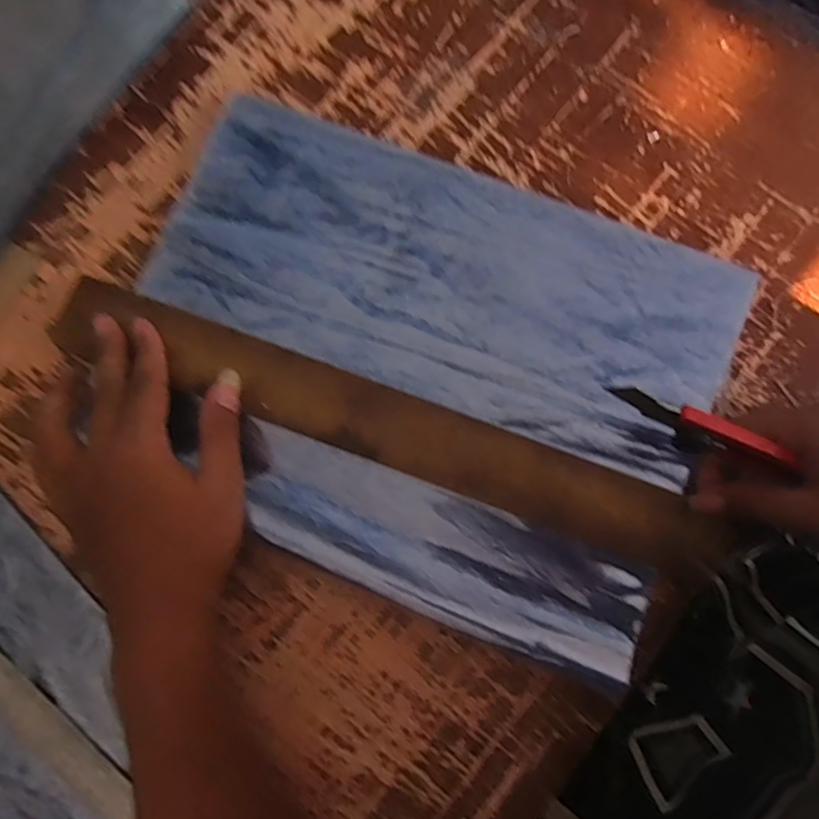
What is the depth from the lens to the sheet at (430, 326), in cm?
37.7
